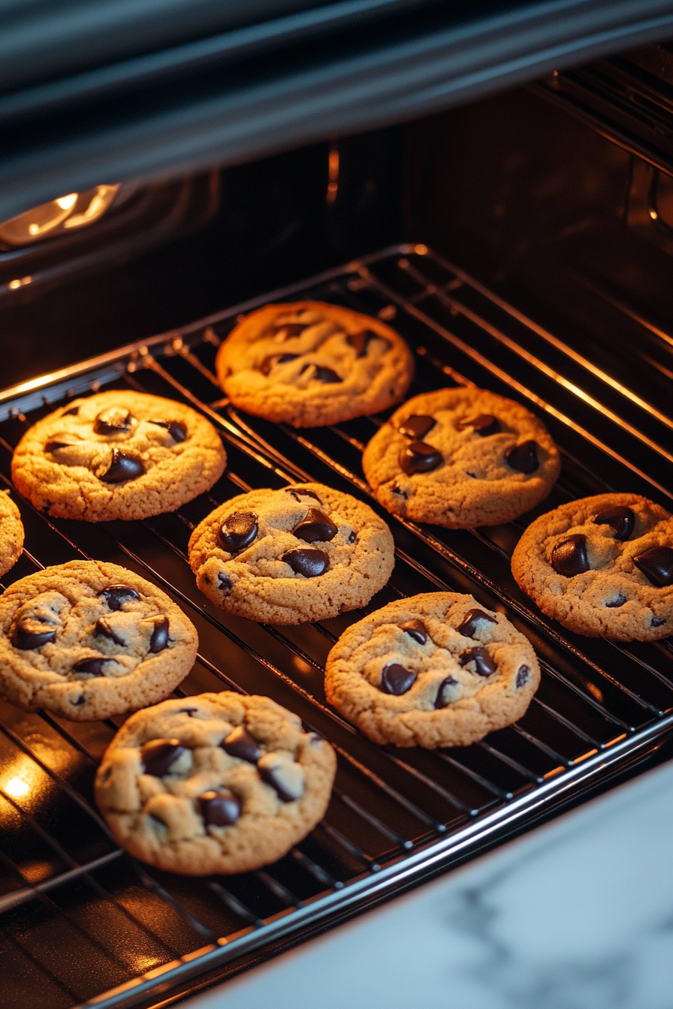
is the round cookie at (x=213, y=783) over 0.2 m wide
No
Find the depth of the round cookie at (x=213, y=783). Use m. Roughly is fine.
0.57
